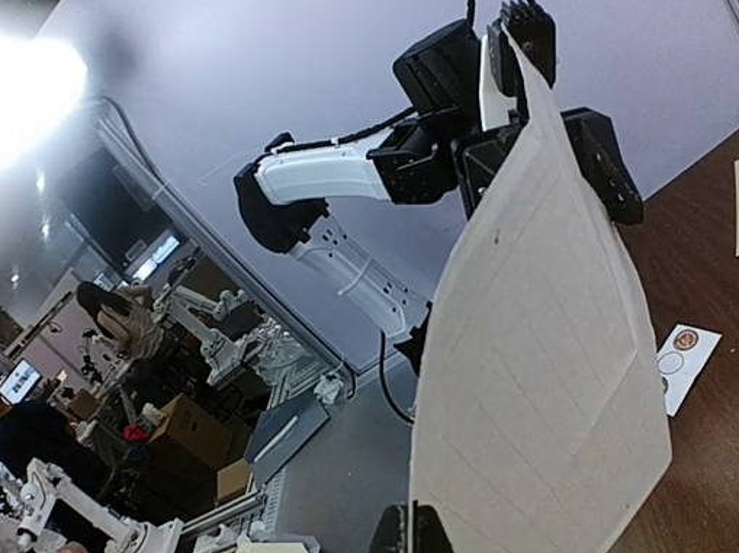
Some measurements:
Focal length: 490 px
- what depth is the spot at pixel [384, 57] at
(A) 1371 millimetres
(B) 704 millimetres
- B
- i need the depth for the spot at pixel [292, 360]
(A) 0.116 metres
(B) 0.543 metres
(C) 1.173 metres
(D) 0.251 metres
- C
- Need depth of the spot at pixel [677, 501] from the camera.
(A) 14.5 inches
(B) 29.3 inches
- A
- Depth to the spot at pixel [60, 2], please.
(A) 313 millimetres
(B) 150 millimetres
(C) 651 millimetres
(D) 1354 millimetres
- C
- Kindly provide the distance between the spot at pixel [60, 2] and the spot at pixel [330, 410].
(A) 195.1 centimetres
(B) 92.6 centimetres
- B
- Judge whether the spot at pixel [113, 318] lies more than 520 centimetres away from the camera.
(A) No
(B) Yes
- A
